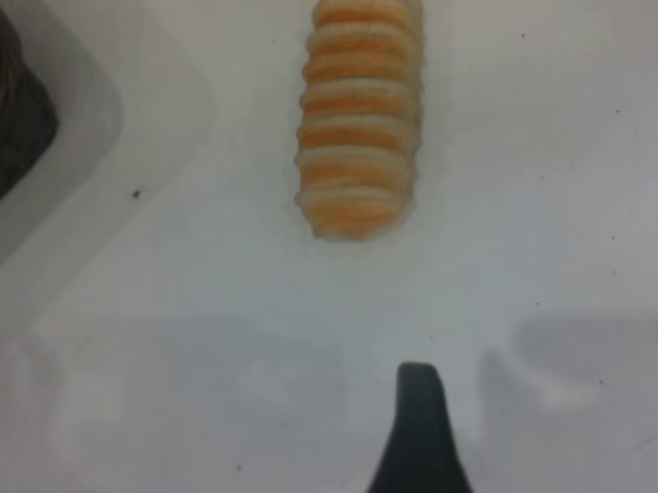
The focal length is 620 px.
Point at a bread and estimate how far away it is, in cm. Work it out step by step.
Position in the image: (358, 118)
Endpoints: (302, 114), (419, 122)
Size in the image = sqrt((419 - 302)^2 + (122 - 114)^2) = 117 px
True size ≈ 6.1 cm
Distance from the camera = focal length * true size / size in the image = 620 * 6.1 / 117 = 32.3 cm
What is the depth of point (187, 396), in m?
0.351
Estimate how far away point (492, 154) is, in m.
0.334
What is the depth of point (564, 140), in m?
0.326
